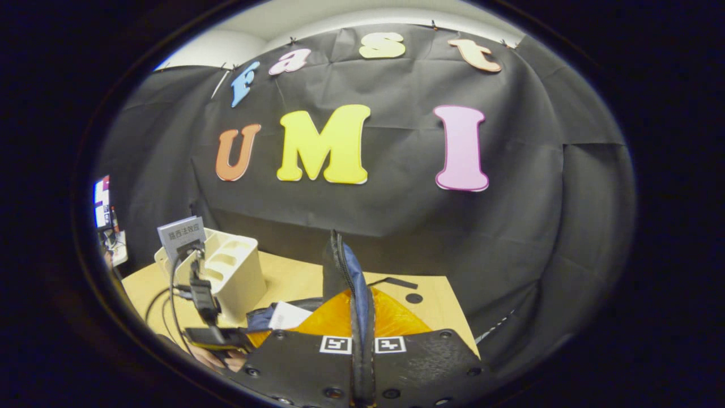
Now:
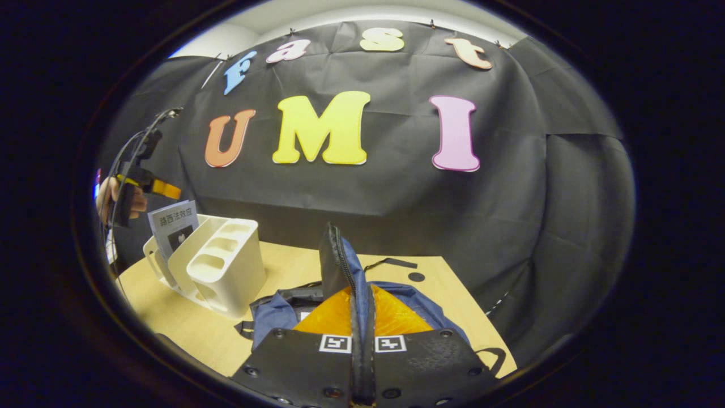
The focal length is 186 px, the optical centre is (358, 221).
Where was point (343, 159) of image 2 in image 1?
[344, 178]
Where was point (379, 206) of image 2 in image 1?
[380, 226]
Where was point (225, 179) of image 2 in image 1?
[234, 193]
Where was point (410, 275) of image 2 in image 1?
[408, 296]
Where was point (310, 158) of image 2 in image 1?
[312, 177]
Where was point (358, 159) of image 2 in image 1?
[359, 178]
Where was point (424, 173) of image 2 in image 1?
[427, 193]
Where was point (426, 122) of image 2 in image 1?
[430, 136]
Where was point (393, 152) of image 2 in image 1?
[394, 170]
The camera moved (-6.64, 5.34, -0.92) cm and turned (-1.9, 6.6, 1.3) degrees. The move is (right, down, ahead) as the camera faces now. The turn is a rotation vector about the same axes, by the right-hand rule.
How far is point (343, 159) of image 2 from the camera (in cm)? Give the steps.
Same point in image 1: (344, 178)
Lens distortion: too large to triangulate
Depth by eye ≈ 57.7 cm
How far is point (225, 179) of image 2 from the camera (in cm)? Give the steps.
Same point in image 1: (234, 193)
Lens distortion: too large to triangulate
Depth by eye ≈ 65.2 cm
